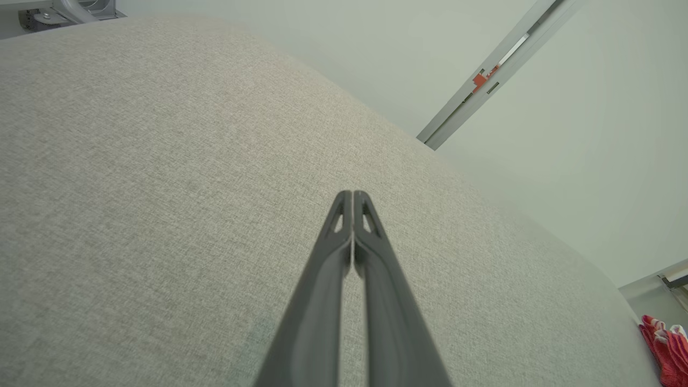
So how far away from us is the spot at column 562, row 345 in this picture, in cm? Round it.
28 cm

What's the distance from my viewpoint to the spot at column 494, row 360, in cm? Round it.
22 cm

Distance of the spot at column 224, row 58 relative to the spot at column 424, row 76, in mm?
535 mm

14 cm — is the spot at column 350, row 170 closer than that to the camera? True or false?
false

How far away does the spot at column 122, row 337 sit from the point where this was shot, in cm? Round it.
12 cm

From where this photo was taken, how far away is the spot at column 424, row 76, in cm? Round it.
69 cm

